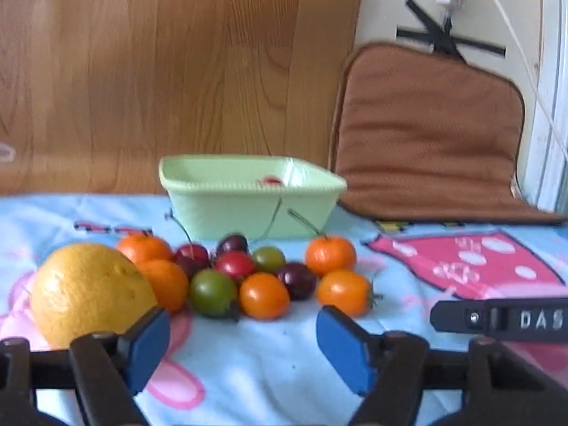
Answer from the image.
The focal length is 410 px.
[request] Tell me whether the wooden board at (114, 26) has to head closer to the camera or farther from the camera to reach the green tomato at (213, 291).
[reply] Closer.
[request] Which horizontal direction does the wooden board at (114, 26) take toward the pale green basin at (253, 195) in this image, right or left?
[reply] Right.
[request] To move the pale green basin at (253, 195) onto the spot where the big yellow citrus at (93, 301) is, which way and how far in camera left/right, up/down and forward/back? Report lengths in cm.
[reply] Left 7.3 centimeters, then down 5.7 centimeters, then back 17.3 centimeters.
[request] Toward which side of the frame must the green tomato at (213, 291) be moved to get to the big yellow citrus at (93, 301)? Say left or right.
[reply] Left.
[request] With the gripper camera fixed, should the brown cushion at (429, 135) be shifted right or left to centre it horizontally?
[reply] Left.
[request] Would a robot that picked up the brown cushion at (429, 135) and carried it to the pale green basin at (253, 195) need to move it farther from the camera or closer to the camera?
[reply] Closer.
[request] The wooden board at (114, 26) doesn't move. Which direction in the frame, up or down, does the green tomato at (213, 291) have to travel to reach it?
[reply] Up.
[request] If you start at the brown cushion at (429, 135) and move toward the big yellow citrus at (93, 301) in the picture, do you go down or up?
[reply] Down.
